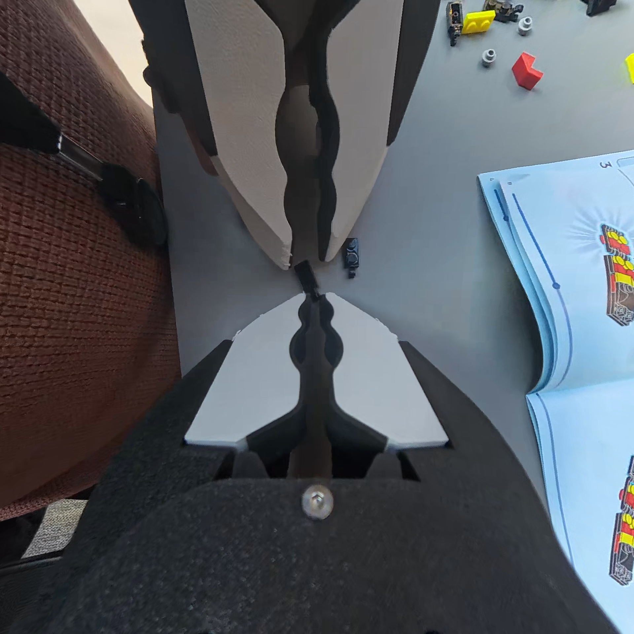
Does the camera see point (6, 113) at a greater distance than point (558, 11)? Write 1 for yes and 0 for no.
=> 0
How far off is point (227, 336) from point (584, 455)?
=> 201 mm
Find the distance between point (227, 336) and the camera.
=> 146 mm
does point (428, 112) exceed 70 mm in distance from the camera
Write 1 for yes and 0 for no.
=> 1
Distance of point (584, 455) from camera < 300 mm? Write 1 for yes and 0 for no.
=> 1
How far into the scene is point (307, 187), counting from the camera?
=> 153 mm
